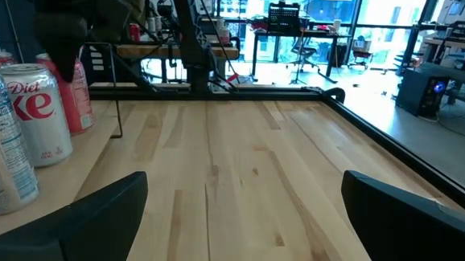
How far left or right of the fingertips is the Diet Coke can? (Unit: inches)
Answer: left by 8.9
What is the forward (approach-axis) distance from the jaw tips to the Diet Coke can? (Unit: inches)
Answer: 7.8
